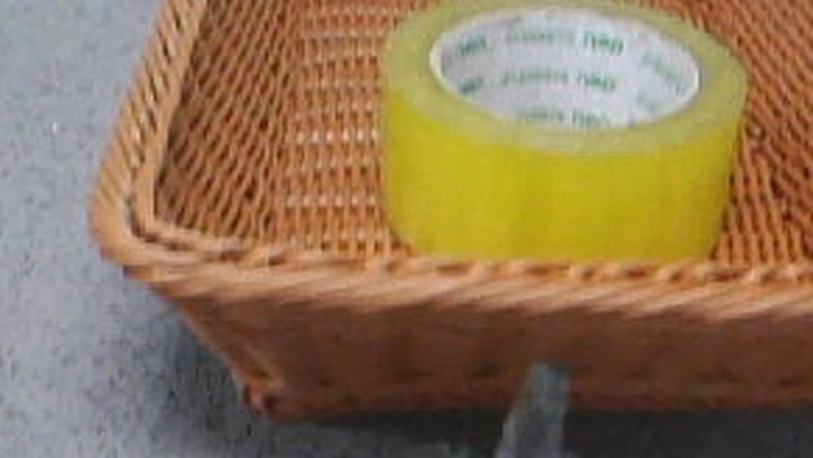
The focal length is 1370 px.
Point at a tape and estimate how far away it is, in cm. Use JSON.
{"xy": [562, 90], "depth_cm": 46.0}
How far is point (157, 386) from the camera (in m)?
0.372
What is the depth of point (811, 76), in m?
0.477
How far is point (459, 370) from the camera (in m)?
0.344
